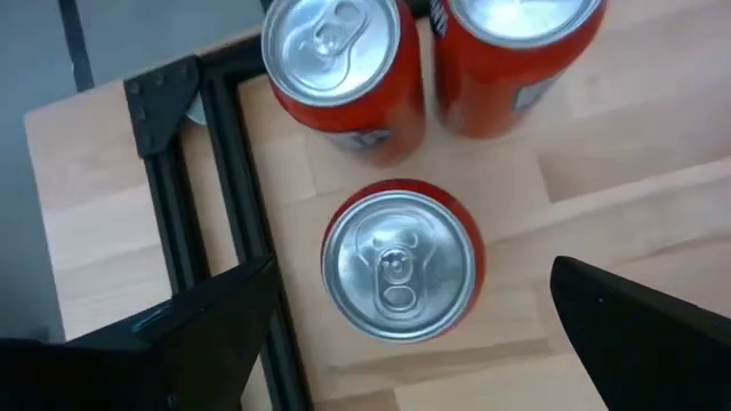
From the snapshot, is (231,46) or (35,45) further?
(35,45)

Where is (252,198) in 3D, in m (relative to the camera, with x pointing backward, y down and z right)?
(-0.256, -0.008, -0.080)

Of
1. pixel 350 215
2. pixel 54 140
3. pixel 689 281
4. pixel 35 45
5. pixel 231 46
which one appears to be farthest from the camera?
pixel 35 45

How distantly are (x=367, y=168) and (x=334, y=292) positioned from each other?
0.441 ft

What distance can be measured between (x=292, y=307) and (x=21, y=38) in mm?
1725

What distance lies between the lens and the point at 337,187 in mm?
260

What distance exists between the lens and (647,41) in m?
0.229

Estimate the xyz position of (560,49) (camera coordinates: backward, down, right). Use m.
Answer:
(-0.127, -0.056, 0.067)

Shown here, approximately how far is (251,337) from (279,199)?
18.4 cm

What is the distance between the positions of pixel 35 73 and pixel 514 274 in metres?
1.730

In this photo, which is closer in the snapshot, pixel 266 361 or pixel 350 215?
pixel 350 215

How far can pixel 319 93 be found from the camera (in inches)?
5.45

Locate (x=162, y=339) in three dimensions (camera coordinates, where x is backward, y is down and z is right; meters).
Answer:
(-0.060, 0.021, -0.034)

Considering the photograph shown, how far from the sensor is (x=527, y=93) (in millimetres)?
155

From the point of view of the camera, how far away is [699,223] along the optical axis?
0.724 feet

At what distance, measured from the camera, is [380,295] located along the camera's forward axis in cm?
13.1

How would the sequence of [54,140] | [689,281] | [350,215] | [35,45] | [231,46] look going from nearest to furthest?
1. [350,215]
2. [689,281]
3. [231,46]
4. [54,140]
5. [35,45]

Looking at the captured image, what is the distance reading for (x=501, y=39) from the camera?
12.7 cm

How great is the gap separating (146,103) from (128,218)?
92 mm

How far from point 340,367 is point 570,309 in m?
0.196

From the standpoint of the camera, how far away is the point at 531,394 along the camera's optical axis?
234 mm

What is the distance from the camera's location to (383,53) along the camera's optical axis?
0.442ft

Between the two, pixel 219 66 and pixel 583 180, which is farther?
pixel 219 66
